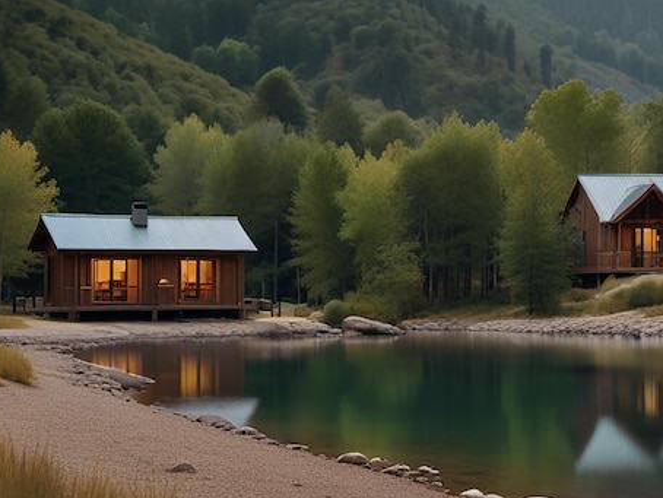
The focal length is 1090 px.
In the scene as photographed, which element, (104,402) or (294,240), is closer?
(104,402)

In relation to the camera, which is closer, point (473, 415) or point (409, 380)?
point (473, 415)

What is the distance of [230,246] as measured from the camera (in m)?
46.7

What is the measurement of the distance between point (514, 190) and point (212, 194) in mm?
18308

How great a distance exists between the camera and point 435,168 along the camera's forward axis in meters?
53.6

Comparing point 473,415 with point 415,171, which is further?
point 415,171

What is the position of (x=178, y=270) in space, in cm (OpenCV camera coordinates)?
(-646, 93, 4655)

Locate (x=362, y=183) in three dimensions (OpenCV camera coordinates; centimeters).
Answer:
(153, -321, 5317)

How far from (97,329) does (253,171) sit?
76.1 ft

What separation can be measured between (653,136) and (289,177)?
23.4 m

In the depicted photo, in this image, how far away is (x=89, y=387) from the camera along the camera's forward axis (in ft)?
70.0

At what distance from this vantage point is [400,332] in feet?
152

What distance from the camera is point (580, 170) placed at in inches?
2507

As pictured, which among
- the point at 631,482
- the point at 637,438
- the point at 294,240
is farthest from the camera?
the point at 294,240

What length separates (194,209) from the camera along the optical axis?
6465 centimetres

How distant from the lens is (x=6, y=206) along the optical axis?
46834mm

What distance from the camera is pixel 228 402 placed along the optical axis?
22464 millimetres

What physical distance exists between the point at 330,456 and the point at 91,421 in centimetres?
337

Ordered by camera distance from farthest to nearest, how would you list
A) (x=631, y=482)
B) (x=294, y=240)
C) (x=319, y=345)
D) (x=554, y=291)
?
(x=294, y=240) → (x=554, y=291) → (x=319, y=345) → (x=631, y=482)

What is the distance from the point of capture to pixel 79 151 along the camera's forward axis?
64340 millimetres

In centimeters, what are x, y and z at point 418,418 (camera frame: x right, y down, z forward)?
(163, 317, 2043)

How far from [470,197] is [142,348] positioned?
2231 centimetres

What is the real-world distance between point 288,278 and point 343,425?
148 ft
